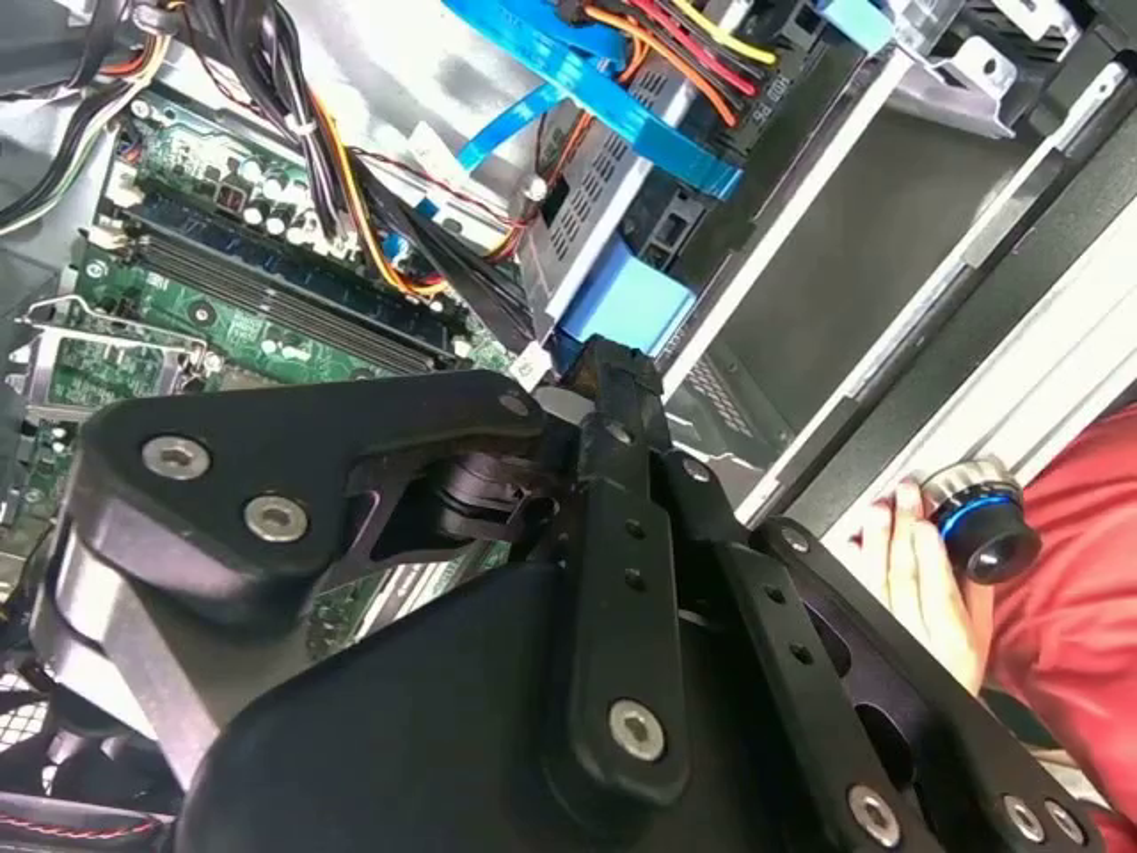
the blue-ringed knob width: 5.1 centimeters
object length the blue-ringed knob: 7.6 centimeters
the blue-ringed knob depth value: 42.2 centimeters
